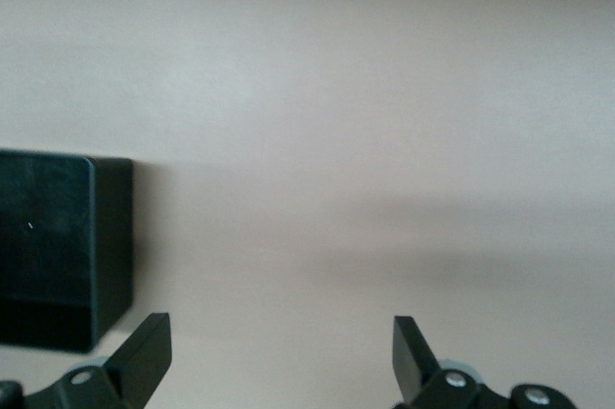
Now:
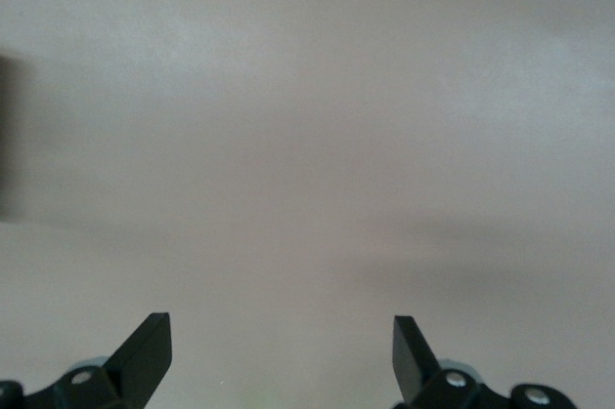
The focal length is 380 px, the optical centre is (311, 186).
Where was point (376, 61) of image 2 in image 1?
[564, 138]
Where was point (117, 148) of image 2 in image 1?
[272, 259]
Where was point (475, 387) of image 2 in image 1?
on the gripper
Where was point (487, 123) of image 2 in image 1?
out of view
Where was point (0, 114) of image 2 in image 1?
[147, 232]
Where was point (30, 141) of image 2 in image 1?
[178, 257]
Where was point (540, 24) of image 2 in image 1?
out of view
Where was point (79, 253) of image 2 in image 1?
[232, 372]
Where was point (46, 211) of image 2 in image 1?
[196, 330]
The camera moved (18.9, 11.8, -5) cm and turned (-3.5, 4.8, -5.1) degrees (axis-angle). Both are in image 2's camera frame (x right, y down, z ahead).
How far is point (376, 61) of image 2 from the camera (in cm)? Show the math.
Match in image 1: (564, 138)
Lens distortion: small
Corrected for the turn = (564, 138) rotated by (3.5, -4.8, 5.1) degrees = (526, 138)
Disparity in x = 526 − 376 = 150 px
Pixels from centre = 526 − 311 = 215 px
Depth = (focal length × move right − pixels from centre × move ahead) ÷ disparity = (380 × 18.9 − 215 × (-5)) ÷ 150 = (7182 − (-1075)) ÷ 150 = 8257 ÷ 150 = 55.0 cm
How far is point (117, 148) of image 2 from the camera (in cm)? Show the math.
Match in image 1: (272, 259)
Lens distortion: small
Corrected for the turn = (272, 259) rotated by (3.5, -4.8, 5.1) degrees = (235, 231)
Disparity in x = 235 − 117 = 118 px
Pixels from centre = 235 − 311 = -76 px
Depth = (focal length × move right − pixels from centre × move ahead) ÷ disparity = (380 × 18.9 − (-76) × (-5)) ÷ 118 = (7182 − 380) ÷ 118 = 6802 ÷ 118 = 57.6 cm
